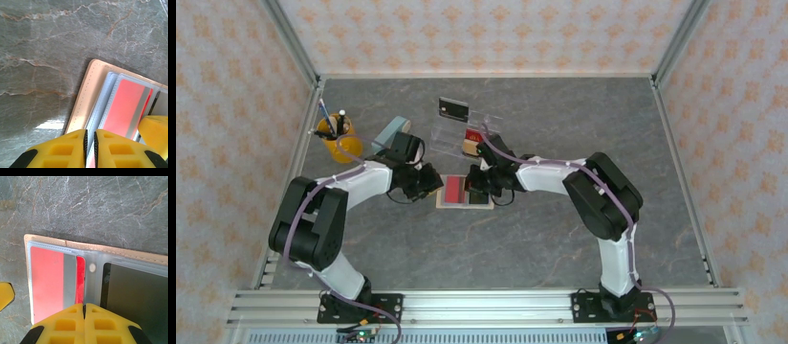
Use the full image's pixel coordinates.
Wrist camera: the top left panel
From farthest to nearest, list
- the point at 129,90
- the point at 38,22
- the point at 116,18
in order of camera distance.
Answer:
the point at 129,90 → the point at 116,18 → the point at 38,22

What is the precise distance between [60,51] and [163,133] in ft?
0.365

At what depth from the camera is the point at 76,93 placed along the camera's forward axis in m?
0.105

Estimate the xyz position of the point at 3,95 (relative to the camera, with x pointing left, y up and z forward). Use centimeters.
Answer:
(4.7, -0.7, 8.2)

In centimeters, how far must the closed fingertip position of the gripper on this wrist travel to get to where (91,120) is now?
2.3

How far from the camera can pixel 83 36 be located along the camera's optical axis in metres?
0.094

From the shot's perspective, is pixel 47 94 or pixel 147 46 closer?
pixel 47 94

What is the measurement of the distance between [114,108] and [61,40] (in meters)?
0.074

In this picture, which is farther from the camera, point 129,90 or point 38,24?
point 129,90

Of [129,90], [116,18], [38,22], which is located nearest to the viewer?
[38,22]

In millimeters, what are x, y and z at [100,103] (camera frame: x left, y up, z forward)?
(-14, -16, 115)

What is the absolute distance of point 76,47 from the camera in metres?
0.094

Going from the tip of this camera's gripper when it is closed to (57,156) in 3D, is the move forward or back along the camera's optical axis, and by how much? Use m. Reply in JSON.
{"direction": "back", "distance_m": 0.034}

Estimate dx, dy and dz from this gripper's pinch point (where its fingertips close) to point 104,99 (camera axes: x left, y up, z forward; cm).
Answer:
(-1.3, 2.2, 2.3)

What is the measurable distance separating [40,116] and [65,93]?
0.077ft

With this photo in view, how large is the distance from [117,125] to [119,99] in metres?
0.027

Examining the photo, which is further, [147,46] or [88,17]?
[147,46]

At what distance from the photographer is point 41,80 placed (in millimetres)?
90

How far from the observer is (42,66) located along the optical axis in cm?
8.7

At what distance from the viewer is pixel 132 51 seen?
119 millimetres

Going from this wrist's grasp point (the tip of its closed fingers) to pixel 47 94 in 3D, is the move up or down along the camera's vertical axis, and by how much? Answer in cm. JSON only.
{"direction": "up", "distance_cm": 2.8}

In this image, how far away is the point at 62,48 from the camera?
9.0 cm

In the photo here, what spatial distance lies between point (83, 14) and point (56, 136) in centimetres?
9.2

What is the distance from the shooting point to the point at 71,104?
106 millimetres

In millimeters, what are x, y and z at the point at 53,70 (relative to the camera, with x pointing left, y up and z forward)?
(20, 9, 91)

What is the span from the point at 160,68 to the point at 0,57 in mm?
146

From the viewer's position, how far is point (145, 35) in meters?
0.121
